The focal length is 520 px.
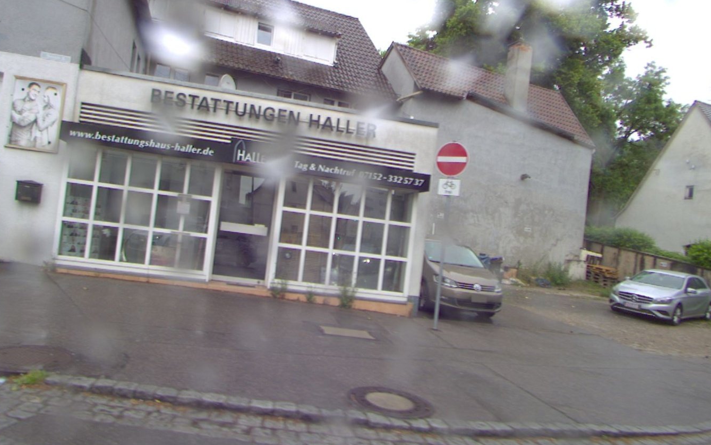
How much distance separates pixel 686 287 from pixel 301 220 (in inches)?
492

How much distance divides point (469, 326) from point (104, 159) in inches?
315

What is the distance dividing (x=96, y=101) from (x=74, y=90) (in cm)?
42

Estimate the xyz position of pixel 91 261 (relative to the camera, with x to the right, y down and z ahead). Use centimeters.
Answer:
(-472, 68, 904)

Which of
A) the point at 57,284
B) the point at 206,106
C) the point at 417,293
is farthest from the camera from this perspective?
the point at 417,293

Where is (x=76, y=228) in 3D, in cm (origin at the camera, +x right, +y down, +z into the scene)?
(-511, 11, 926)

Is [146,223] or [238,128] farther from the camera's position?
[238,128]

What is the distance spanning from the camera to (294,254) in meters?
10.6

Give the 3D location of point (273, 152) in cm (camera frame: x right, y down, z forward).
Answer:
(-152, -122, 955)

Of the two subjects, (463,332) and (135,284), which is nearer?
(135,284)

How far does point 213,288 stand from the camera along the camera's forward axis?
9.52m

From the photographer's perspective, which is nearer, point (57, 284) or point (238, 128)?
point (57, 284)

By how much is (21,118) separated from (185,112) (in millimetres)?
2900

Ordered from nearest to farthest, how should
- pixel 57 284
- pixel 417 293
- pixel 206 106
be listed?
pixel 57 284 < pixel 206 106 < pixel 417 293

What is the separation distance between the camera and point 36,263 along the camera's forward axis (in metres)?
9.14

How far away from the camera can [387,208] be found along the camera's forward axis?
33.7 ft

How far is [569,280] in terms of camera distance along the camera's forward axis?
23.6m

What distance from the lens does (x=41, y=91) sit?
9173 mm

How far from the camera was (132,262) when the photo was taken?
9885 millimetres

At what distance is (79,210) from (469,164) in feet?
23.3

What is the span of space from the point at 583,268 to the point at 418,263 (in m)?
16.1

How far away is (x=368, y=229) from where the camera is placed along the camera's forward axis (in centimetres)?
1100

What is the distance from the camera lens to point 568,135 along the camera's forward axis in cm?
2406
